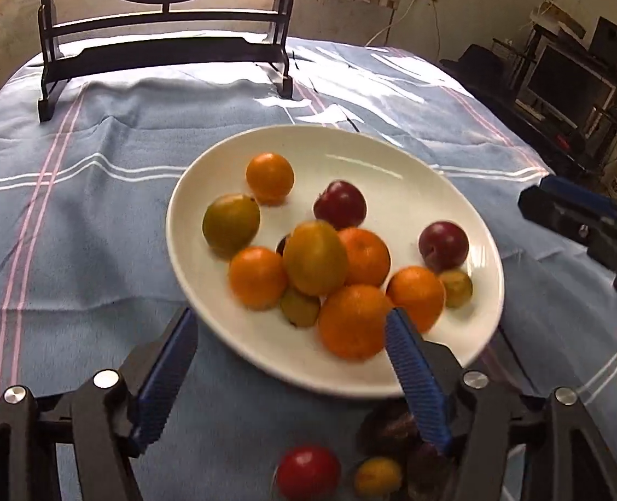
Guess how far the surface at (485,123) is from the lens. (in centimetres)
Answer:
53.0 centimetres.
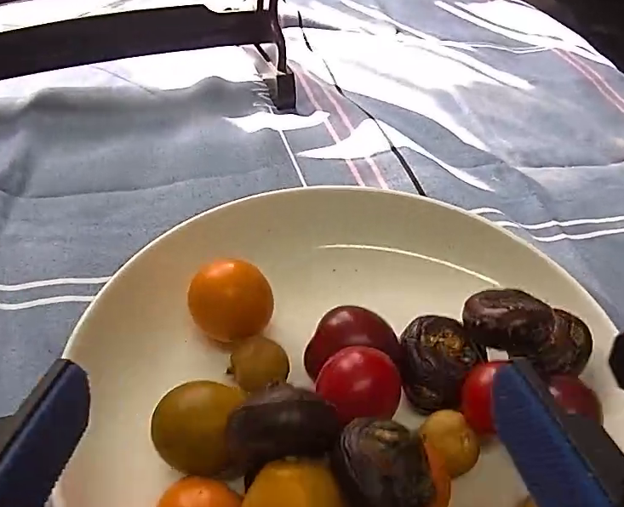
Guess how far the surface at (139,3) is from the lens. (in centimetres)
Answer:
52.4 centimetres.
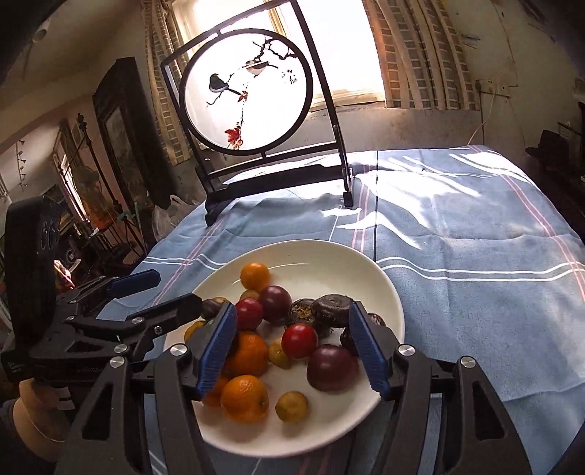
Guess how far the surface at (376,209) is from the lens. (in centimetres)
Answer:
36.9 centimetres.
